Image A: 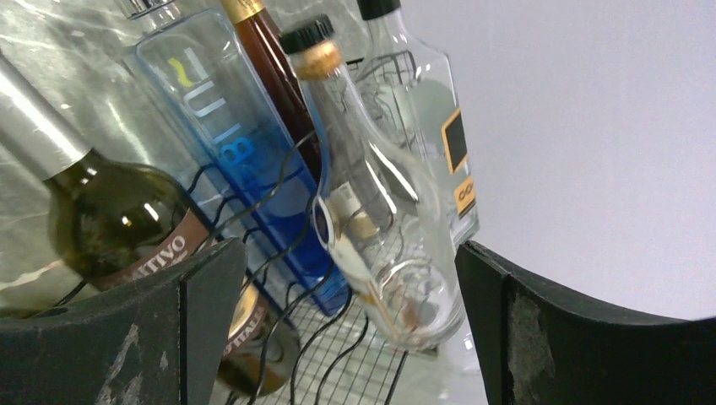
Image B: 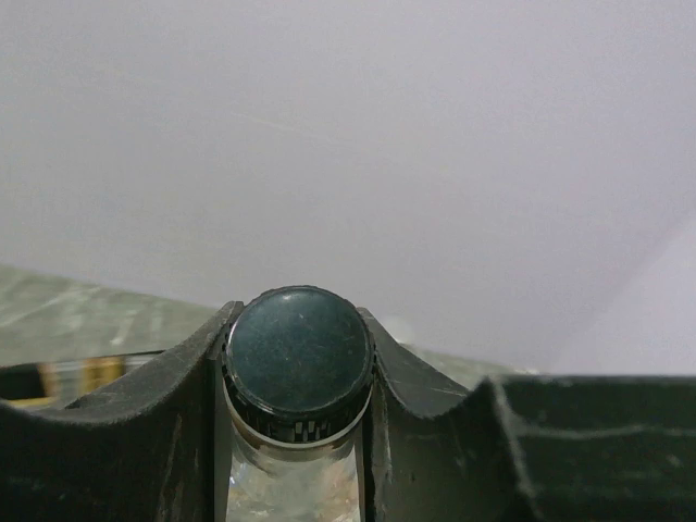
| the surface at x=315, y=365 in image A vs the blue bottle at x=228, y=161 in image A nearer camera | The blue bottle at x=228, y=161 in image A. |
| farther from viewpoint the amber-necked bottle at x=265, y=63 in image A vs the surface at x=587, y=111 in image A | The surface at x=587, y=111 in image A. |
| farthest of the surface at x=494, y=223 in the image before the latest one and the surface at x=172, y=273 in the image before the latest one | The surface at x=494, y=223 in the image before the latest one. |
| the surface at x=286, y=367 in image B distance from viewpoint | 10 centimeters. |
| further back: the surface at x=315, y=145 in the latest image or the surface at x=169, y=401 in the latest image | The surface at x=315, y=145 in the latest image. |
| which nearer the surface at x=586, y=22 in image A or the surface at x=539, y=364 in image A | The surface at x=539, y=364 in image A. |
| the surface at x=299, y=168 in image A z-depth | 32 centimeters. |
